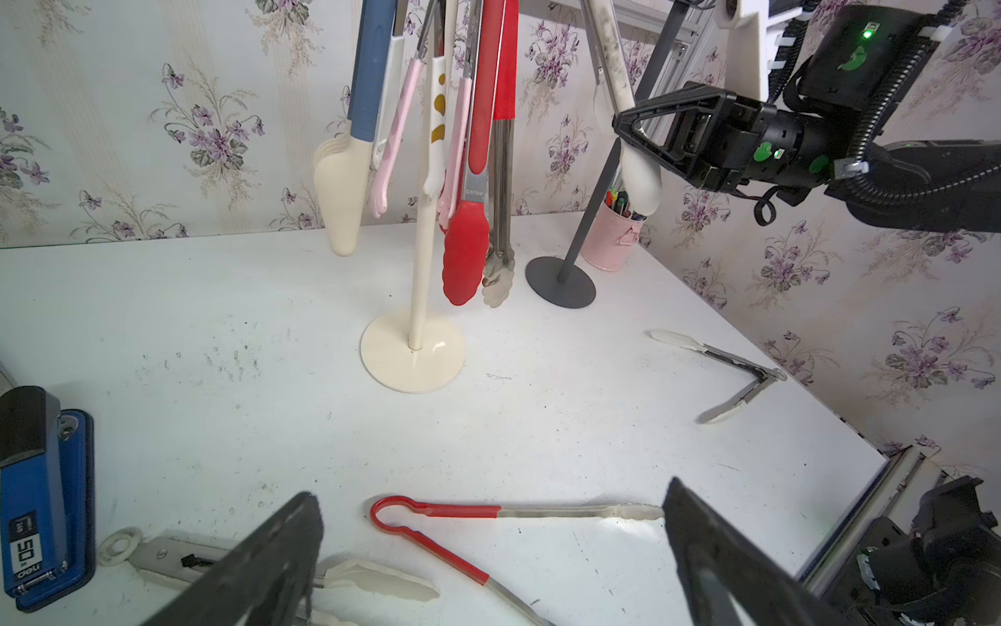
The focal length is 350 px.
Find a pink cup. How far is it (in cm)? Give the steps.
Position in the image: (613, 236)
Edges: (597, 268), (622, 216)
Apparent span = sqrt((622 - 597)^2 + (268 - 216)^2) = 58 px
Real span ≈ 10.8 cm
Distance = focal length * real span / apparent span = 350 * 10.8 / 58 = 65.2 cm
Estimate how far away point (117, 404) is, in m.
0.343
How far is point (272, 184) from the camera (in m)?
0.552
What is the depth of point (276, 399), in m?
0.384
